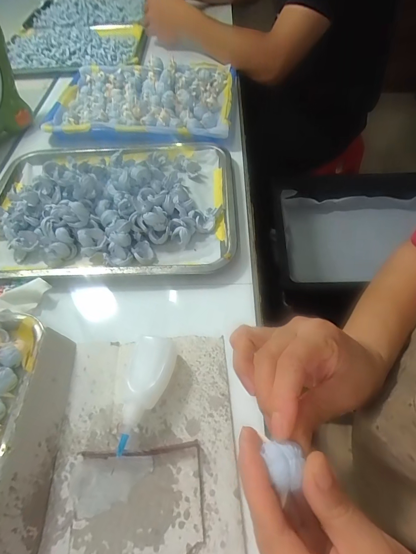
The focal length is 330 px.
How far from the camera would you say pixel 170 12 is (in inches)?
27.50

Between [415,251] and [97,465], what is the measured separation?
1.217 feet

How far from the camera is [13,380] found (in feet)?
1.046

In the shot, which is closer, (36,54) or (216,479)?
(216,479)

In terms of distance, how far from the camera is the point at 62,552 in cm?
24.5

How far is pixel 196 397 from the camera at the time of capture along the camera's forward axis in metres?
0.310

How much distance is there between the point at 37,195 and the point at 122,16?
0.767m

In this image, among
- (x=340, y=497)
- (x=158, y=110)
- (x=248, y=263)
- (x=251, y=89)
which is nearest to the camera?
(x=340, y=497)

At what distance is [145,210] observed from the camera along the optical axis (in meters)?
0.418

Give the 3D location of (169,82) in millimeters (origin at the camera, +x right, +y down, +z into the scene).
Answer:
(-68, -347, 584)

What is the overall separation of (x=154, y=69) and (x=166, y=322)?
54.8cm

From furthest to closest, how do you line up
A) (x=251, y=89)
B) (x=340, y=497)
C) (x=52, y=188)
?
(x=251, y=89), (x=52, y=188), (x=340, y=497)

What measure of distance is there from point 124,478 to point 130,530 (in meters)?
0.036

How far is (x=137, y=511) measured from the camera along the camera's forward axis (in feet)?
0.847

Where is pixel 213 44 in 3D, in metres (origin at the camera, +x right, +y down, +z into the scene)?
(0.012, -0.522, 0.732)

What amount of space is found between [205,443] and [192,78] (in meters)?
0.618

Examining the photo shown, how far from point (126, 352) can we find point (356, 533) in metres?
0.243

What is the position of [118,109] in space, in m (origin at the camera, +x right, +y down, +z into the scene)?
(-0.162, -0.306, 0.594)

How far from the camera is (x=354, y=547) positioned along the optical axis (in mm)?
163

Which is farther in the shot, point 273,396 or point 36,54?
point 36,54

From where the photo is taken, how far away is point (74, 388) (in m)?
0.318

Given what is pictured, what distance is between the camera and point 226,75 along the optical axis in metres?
0.629

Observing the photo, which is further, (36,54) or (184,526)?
(36,54)
